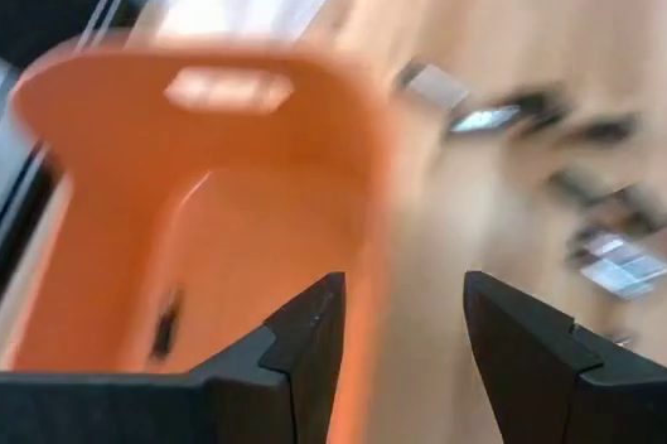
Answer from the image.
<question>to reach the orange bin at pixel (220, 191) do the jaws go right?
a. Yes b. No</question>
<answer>b</answer>
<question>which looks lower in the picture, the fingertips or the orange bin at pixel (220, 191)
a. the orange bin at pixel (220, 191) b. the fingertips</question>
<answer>b</answer>
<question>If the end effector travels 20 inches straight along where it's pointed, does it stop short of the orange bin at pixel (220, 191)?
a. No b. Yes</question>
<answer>a</answer>
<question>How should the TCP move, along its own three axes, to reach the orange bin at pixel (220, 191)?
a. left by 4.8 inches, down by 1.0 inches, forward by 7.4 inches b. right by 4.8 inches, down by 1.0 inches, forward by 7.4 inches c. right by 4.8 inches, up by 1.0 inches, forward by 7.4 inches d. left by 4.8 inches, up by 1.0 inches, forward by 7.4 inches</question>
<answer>a</answer>
